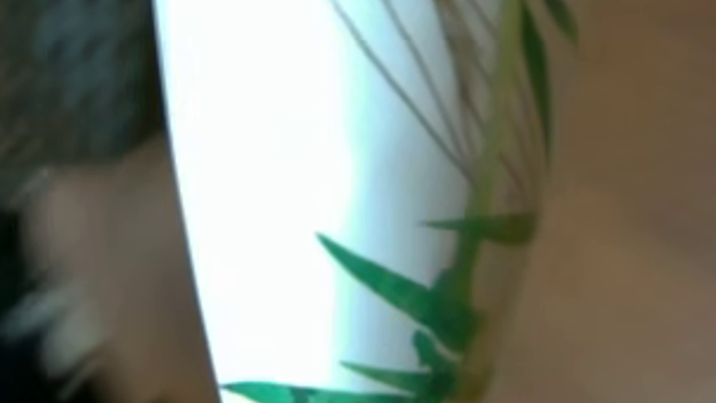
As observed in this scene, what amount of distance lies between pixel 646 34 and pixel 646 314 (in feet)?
0.313

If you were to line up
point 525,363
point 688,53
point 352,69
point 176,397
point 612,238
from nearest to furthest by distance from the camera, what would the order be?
1. point 352,69
2. point 688,53
3. point 612,238
4. point 525,363
5. point 176,397

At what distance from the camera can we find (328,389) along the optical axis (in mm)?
63

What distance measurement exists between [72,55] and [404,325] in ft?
1.539

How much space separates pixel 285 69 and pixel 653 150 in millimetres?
227

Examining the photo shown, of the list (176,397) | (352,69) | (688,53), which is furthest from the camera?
(176,397)

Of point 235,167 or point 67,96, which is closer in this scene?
point 235,167

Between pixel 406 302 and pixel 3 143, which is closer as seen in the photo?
pixel 406 302

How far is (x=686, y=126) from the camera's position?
0.819ft

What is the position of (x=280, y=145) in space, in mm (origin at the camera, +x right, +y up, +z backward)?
(-6, 4, -60)

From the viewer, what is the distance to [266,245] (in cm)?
6.3

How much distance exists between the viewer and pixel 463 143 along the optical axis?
0.061 m

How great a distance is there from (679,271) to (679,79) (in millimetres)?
63

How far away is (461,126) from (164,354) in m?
0.628

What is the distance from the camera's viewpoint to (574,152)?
28.7 cm

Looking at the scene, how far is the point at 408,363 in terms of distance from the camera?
0.205ft

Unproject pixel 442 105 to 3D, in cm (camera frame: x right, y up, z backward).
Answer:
(0.7, 0.8, -6.0)

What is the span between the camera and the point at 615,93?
27.0cm

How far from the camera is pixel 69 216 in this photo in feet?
2.846

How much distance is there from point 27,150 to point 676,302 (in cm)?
40.4

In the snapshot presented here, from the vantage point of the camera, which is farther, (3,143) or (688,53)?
(3,143)

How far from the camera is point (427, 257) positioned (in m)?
0.062

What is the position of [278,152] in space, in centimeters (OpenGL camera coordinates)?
(-0.6, 0.4, -6.1)
